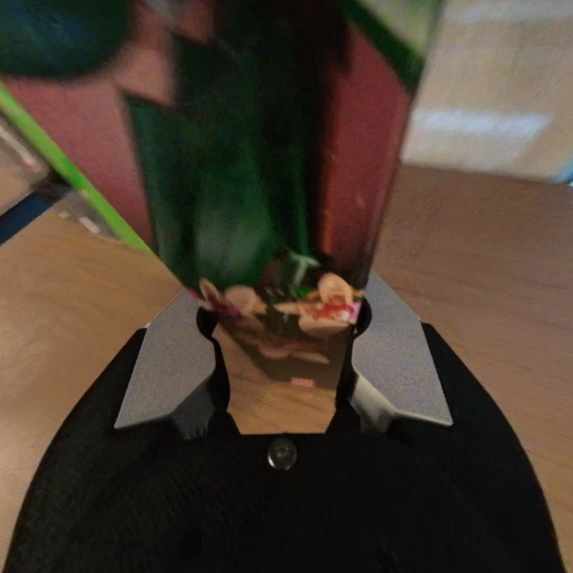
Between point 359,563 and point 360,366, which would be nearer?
point 359,563

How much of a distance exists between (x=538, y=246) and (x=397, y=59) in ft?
1.13

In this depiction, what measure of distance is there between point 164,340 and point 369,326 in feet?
0.24

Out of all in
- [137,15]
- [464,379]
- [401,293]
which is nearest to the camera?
[137,15]

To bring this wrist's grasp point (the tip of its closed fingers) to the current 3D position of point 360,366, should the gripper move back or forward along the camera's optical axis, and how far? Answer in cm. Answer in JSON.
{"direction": "back", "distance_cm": 8.0}

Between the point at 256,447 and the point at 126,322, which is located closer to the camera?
the point at 256,447

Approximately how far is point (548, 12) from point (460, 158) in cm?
14.5

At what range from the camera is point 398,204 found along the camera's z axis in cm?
32.5

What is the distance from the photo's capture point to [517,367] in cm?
20.2

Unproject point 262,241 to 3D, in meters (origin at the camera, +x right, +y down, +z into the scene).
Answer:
(-0.007, -0.013, 0.068)

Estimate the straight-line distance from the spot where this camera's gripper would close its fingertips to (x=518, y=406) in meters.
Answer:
0.21

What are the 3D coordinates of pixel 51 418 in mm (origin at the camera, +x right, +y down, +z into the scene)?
(-214, 120, 219)

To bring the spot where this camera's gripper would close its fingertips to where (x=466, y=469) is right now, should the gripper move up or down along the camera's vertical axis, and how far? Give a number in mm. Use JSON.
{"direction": "down", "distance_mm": 52}

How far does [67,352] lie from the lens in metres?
0.25

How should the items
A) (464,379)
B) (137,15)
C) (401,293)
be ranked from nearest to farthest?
(137,15), (464,379), (401,293)

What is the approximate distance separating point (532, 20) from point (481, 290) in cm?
28.8

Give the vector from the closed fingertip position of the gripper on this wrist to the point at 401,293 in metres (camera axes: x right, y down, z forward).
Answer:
(0.122, 0.021, 0.098)

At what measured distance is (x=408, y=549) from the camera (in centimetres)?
3.9

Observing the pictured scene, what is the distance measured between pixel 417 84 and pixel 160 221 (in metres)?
0.06

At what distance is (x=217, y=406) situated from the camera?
2.92 inches

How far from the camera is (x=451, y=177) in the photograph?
0.34m

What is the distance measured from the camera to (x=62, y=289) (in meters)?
0.30

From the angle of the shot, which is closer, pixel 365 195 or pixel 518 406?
pixel 365 195

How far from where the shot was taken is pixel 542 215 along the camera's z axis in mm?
287

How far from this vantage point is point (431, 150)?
1.198ft

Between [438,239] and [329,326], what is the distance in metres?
0.26

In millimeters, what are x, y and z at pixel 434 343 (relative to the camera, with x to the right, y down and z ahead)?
(50, 19, 81)
